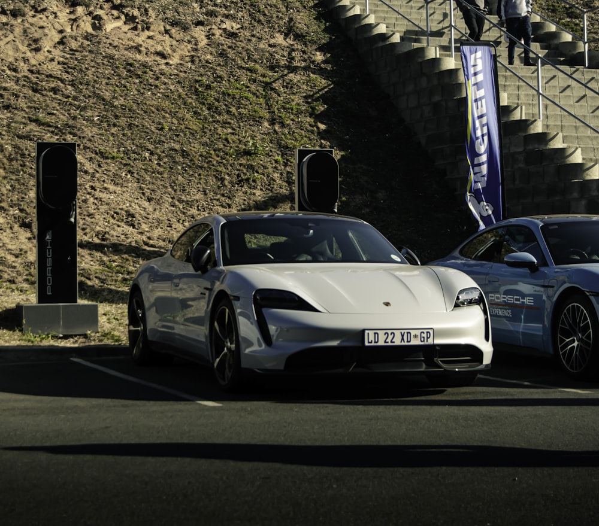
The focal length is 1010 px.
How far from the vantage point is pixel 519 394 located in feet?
26.9

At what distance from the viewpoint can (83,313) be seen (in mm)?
12469

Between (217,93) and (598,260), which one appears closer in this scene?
(598,260)

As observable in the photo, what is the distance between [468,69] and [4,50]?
11.9 m

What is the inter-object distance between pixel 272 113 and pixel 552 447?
1794 cm

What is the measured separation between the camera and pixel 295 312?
7434 millimetres

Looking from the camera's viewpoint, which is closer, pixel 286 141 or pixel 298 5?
pixel 286 141

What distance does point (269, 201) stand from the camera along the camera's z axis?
19812mm

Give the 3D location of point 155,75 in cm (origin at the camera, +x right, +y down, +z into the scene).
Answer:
(-339, -441, 2372)

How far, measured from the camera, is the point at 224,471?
5180 millimetres

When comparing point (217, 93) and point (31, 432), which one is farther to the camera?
point (217, 93)

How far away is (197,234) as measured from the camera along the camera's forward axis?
955cm

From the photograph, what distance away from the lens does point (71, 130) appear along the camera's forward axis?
68.0 ft

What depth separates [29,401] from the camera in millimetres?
7855

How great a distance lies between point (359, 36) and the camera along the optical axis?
86.0 ft

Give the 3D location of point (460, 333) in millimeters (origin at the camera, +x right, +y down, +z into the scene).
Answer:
(1230, 539, 7680)

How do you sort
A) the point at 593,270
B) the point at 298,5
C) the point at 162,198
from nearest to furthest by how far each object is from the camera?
1. the point at 593,270
2. the point at 162,198
3. the point at 298,5

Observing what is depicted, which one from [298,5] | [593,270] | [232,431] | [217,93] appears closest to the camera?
[232,431]

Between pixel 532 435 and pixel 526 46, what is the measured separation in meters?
17.1

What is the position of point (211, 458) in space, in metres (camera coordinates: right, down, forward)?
(-0.48, 1.07, 5.49)

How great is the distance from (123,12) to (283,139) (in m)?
6.47

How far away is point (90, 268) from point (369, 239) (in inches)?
316

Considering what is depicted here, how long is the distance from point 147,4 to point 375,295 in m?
20.4
